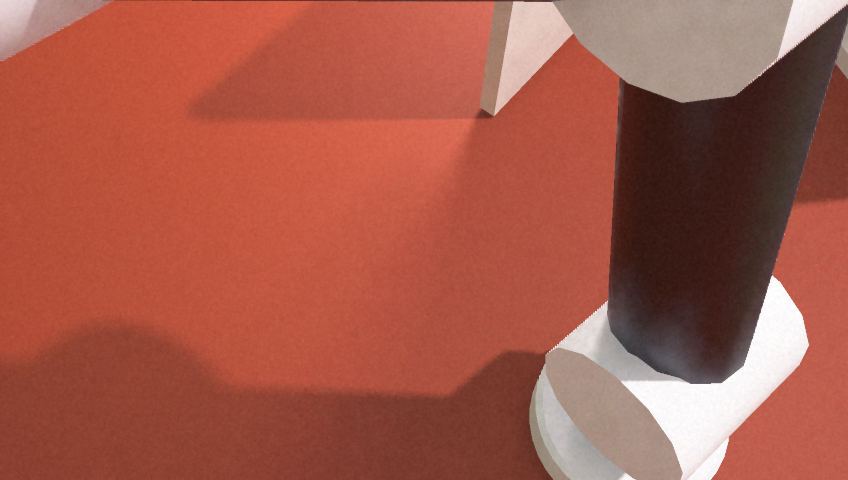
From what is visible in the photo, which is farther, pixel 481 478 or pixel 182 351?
pixel 182 351

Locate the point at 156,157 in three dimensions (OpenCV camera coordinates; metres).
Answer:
(-0.202, -0.062, 0.642)

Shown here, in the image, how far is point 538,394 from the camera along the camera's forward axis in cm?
52.8

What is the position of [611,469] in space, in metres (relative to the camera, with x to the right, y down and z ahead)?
(0.111, 0.136, 0.505)

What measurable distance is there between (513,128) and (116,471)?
37.4 cm

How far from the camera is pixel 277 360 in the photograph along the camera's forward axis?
0.568 meters

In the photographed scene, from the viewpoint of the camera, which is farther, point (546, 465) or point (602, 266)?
point (602, 266)

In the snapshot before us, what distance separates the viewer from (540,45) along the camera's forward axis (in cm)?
65.7

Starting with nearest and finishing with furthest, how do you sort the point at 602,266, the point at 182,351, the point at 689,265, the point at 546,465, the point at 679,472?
the point at 689,265, the point at 679,472, the point at 546,465, the point at 182,351, the point at 602,266

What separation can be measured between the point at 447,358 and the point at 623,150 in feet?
0.929

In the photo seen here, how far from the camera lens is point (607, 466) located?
19.91 inches

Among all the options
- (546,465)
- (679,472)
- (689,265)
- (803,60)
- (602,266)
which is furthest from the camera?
(602,266)

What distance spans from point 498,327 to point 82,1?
365 millimetres

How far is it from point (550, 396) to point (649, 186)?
24.2cm

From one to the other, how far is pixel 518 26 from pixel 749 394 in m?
0.300

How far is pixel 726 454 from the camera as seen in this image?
54.7cm

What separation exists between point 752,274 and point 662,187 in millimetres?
63

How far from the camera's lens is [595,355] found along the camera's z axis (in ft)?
1.340

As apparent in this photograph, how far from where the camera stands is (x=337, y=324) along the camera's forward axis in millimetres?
582

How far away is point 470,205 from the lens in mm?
630

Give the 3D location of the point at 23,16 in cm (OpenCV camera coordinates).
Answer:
(-13.2, -7.4, 28.0)

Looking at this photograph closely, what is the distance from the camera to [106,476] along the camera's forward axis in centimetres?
52.9

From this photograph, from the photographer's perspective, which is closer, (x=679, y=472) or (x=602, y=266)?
(x=679, y=472)
